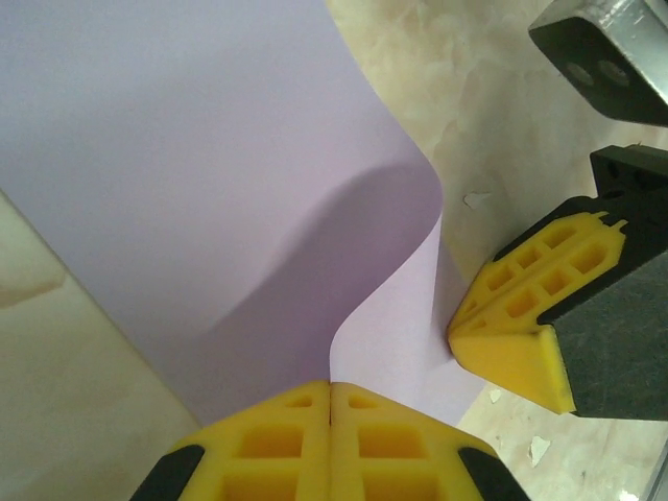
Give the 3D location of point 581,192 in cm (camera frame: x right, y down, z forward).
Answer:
(12.6, -3.0, 20.1)

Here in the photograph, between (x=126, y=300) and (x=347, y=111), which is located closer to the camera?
(x=126, y=300)

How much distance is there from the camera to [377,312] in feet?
0.42

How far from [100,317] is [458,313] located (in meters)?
0.11

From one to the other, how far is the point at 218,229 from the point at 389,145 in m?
0.06

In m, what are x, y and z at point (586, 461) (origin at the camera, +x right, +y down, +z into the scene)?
(0.129, 0.103, 0.202)

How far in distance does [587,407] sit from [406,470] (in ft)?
0.30

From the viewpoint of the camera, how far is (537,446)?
0.587ft

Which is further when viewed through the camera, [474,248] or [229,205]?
[474,248]

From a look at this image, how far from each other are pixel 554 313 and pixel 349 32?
103mm

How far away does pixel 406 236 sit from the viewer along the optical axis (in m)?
0.14

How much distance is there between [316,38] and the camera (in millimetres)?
120

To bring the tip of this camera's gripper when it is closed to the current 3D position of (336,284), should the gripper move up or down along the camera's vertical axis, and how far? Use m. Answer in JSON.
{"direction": "up", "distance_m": 0.025}

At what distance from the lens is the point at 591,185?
8.11 inches

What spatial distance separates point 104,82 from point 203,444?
0.08 m

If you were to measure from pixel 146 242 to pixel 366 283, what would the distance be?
0.214ft

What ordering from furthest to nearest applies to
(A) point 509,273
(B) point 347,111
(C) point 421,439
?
1. (A) point 509,273
2. (B) point 347,111
3. (C) point 421,439

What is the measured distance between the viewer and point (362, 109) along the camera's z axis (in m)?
0.13

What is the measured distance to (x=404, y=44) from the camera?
0.455 feet

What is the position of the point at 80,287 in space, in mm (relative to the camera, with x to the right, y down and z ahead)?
(-53, 7, 88)

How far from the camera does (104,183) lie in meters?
0.09

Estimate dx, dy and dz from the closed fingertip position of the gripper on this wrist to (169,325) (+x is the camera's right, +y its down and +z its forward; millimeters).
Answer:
(-38, -17, 4)

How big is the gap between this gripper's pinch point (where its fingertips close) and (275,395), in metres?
0.02

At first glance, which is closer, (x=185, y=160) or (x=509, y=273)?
(x=185, y=160)

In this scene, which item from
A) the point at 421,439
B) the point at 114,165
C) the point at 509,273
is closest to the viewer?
the point at 421,439

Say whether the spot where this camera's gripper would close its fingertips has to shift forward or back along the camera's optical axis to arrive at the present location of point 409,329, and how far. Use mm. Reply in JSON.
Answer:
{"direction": "forward", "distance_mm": 44}

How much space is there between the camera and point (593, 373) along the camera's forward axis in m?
0.12
